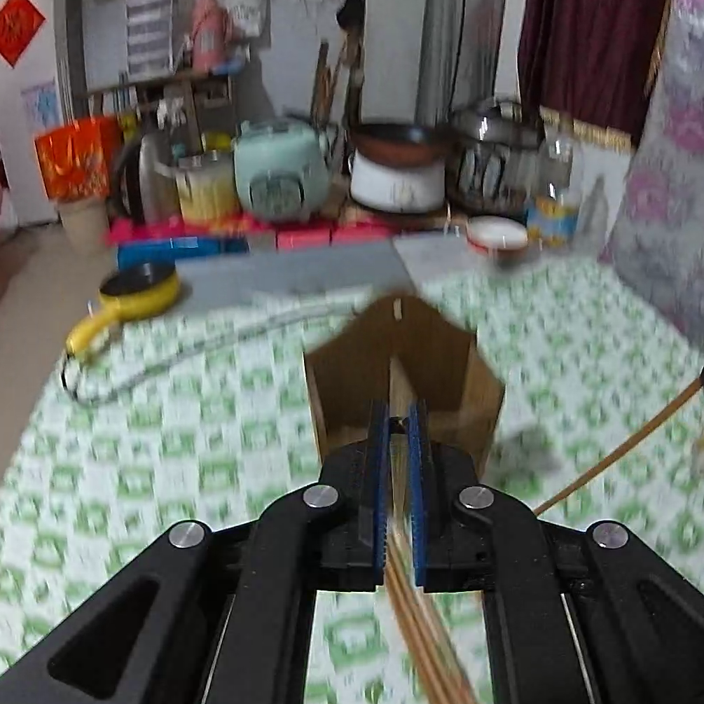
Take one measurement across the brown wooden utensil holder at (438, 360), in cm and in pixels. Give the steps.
True span ~ 15.4 cm
Edges: (304, 370), (503, 387)
Apparent span = sqrt((503 - 304)**2 + (387 - 370)**2) = 200 px
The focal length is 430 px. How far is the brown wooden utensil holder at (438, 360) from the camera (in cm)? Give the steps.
Distance = focal length * true span / apparent span = 430 * 15.4 / 200 = 33.1 cm
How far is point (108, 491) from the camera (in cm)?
33.5
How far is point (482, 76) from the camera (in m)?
1.837
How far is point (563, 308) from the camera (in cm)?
67.5
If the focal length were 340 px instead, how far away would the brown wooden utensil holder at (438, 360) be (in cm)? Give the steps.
Distance = focal length * true span / apparent span = 340 * 15.4 / 200 = 26.2 cm
